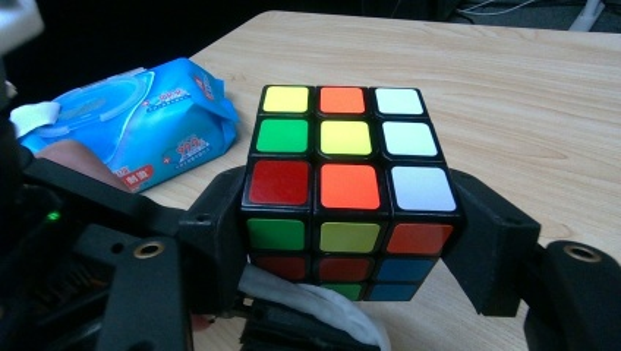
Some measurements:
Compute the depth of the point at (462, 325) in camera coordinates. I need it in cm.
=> 16.6 cm
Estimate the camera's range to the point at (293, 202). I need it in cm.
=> 7.0 cm
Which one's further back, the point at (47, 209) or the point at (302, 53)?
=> the point at (302, 53)
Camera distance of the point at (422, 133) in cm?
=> 8.5 cm
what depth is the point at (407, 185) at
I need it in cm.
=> 7.4 cm
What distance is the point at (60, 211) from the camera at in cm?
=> 8.5 cm
